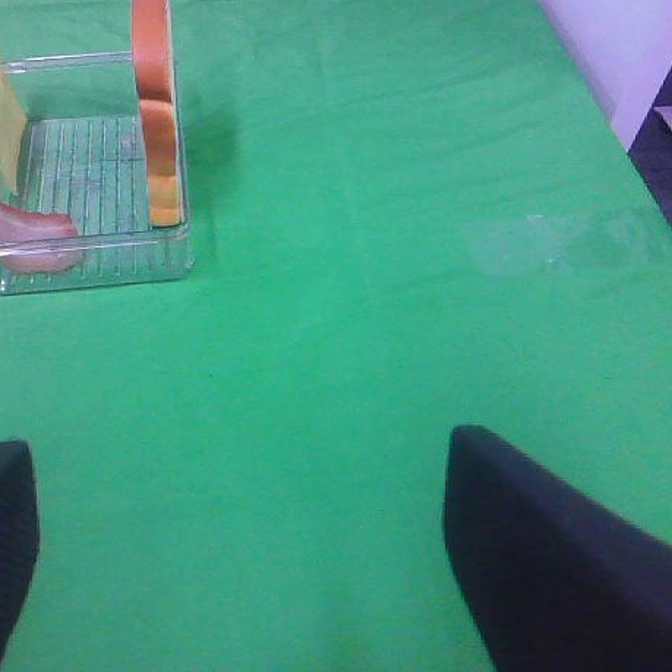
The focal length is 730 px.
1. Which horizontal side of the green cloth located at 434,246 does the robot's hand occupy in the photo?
Left
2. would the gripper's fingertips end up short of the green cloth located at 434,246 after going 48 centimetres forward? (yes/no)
No
